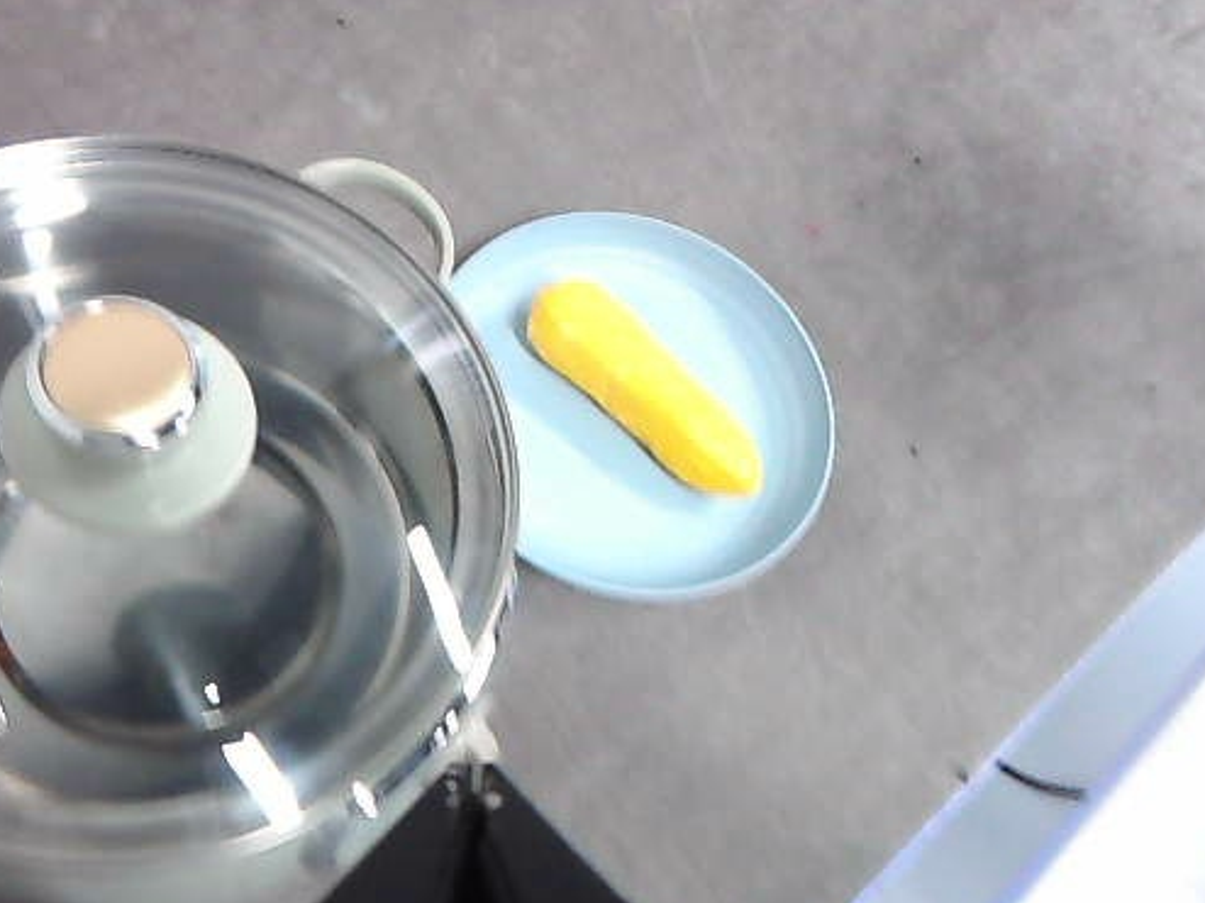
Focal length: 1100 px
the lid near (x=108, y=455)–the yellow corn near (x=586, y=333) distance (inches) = 10.7
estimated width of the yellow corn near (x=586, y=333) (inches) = 1.5
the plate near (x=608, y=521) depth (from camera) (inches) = 20.3
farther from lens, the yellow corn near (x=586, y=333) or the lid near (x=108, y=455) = yellow corn
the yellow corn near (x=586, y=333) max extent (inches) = 5.3
